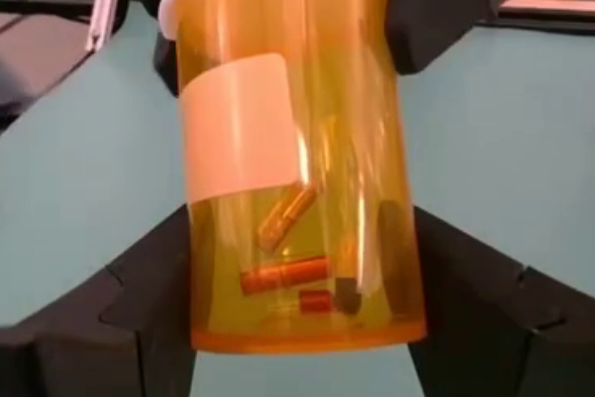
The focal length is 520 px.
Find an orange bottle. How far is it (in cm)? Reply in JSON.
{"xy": [291, 160], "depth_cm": 7.9}
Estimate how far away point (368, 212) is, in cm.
7.8
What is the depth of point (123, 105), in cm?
46.5
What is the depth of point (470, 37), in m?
0.595
